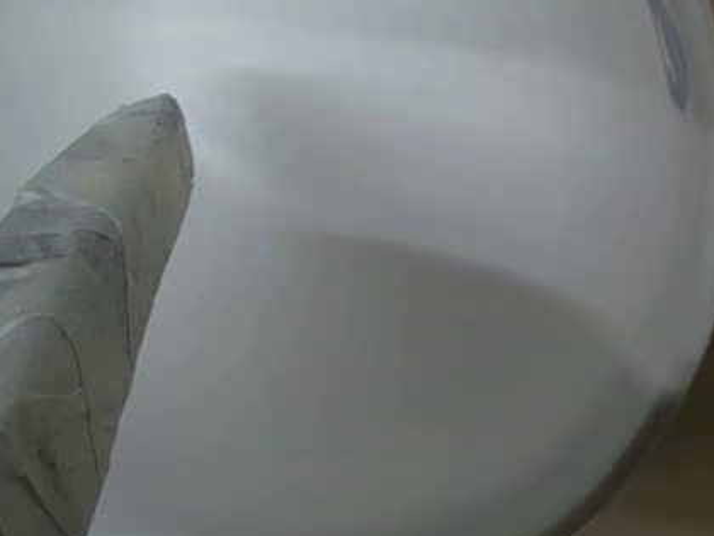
Q: Give an estimate of the distance between the surface at 517,351 and the surface at 347,198. Use a full sentence.
A: A string stretched from the surface at 517,351 to the surface at 347,198 would measure 3.7 centimeters.
Q: How far away does the surface at 517,351 sit from the point where this was shot? Use a full sentence.
A: The surface at 517,351 has a depth from the camera of 13.8 centimeters.
Q: Where along the depth axis is the surface at 347,198, counting from the camera? Use a full sentence.
A: Looking through the camera, the surface at 347,198 is about 15.9 centimeters away.
Q: Estimate, in the real 3D scene, the distance from the surface at 364,51 to the surface at 702,473. Use a full sentence.
A: The surface at 702,473 lies at a distance from the surface at 364,51 of about 9.4 centimeters.
Q: Find the depth of the surface at 364,51. Use a full sentence.
A: The camera is separated from the surface at 364,51 by 15.1 centimeters.
Q: Compare the depth of the surface at 702,473 and the surface at 495,431; which is closer to the camera? Use a full sentence.
A: From the camera's viewpoint, the closer of the surface at 702,473 and the surface at 495,431 is the surface at 495,431.
Q: What's the 3D distance the surface at 495,431 to the surface at 395,455? Use a full sentence.
A: The surface at 395,455 lies at a distance from the surface at 495,431 of about 1.4 centimeters.
